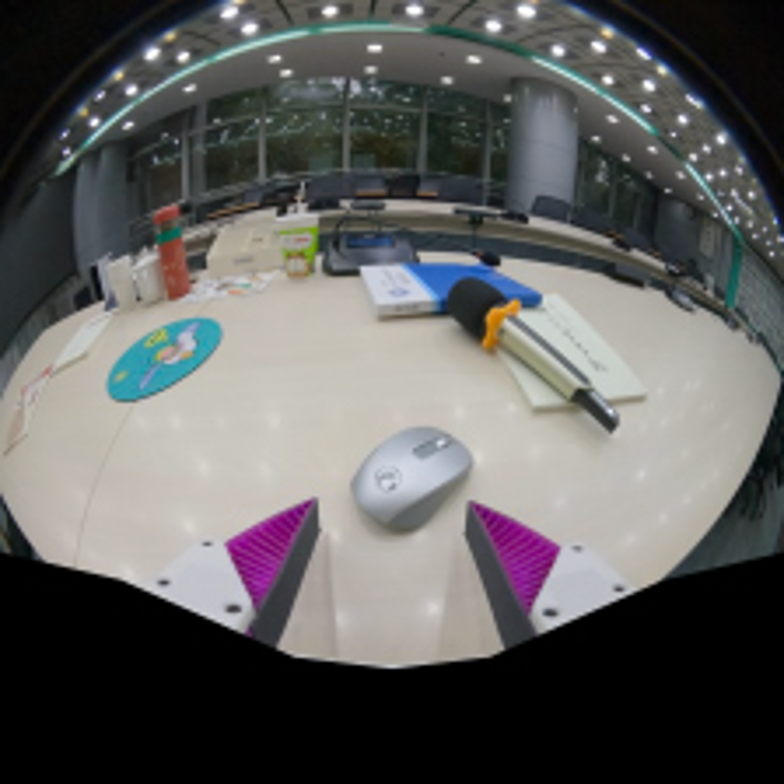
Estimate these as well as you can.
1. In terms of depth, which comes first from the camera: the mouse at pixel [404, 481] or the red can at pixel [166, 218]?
It looks like the mouse is nearer.
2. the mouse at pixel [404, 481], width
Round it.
Somewhere near 6 centimetres.
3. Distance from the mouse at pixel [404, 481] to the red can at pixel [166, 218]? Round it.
69 centimetres or so.
